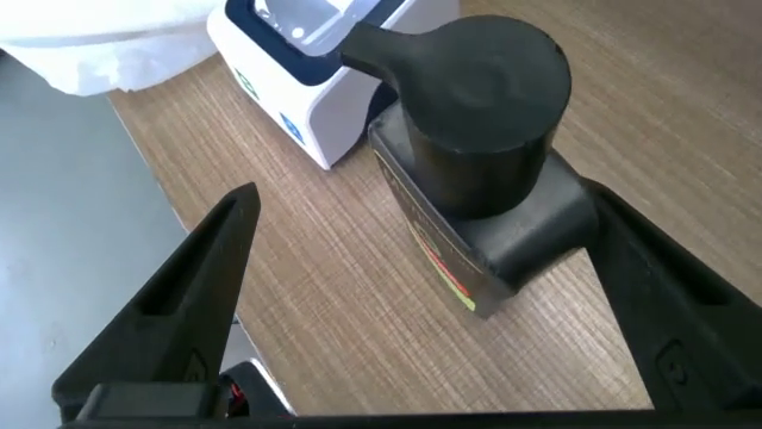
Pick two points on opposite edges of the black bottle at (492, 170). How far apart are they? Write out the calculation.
Actual size ≈ 6.4 cm
Edges: (442, 26), (530, 277)
Size in pixels = √((530 - 442)² + (277 - 26)²) = 266 px
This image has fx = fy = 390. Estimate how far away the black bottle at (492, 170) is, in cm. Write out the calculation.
Depth = focal length × actual size / size in pixels = 390 × 6.4 / 266 = 9.4 cm
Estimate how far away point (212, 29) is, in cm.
21.6
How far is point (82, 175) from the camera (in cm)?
124.4
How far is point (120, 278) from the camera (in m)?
1.095
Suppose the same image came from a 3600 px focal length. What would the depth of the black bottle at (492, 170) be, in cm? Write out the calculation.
Depth = focal length × actual size / size in pixels = 3600 × 6.4 / 266 = 86.6 cm
